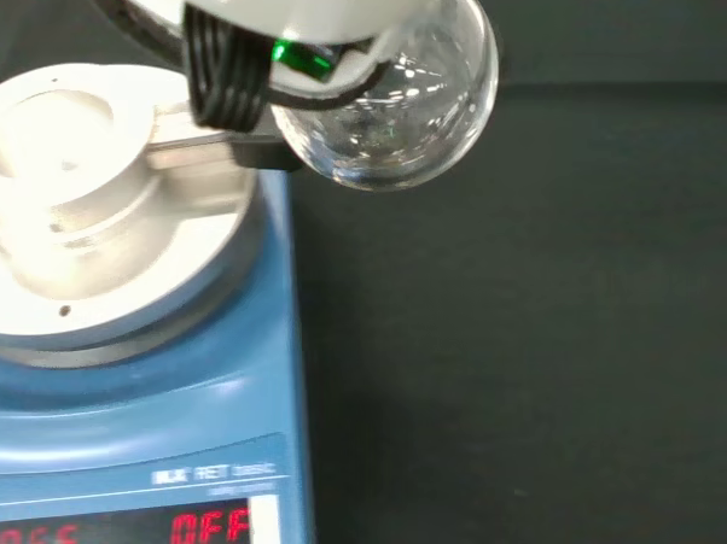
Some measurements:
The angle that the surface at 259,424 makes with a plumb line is 85 degrees.
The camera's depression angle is 55 degrees.
